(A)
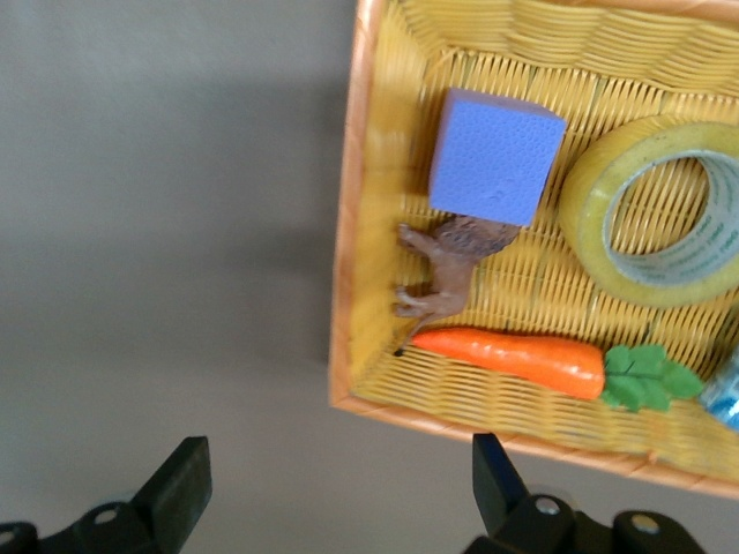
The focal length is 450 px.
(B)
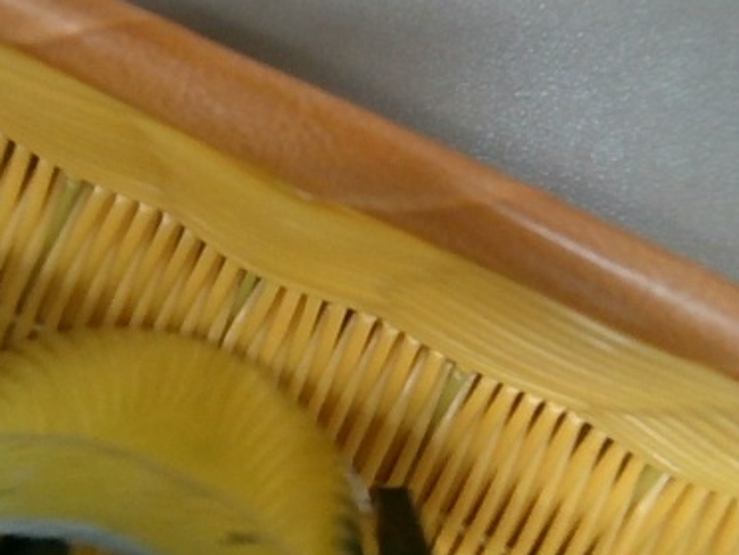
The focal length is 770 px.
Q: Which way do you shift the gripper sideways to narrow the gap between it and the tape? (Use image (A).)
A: right
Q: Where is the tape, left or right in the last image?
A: left
